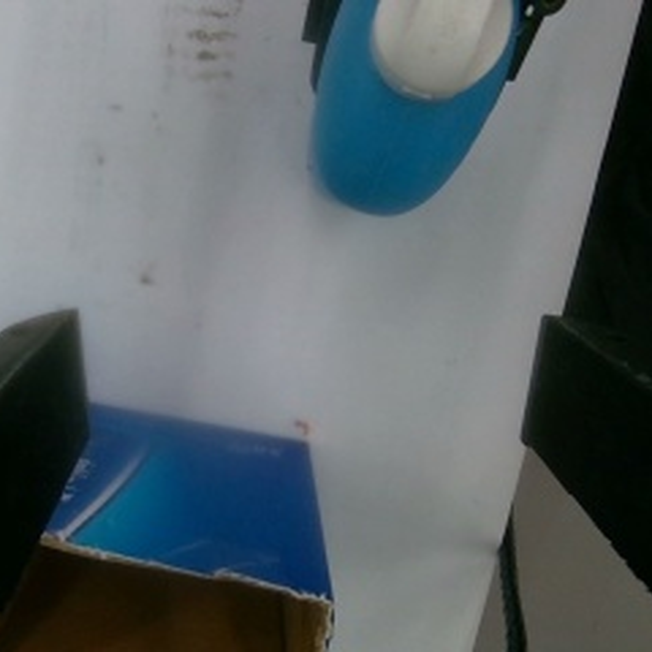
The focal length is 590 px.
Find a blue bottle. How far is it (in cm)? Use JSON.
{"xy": [417, 58], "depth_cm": 14.9}
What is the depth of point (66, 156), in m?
0.354
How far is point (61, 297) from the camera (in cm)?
37.0
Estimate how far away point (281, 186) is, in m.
0.354
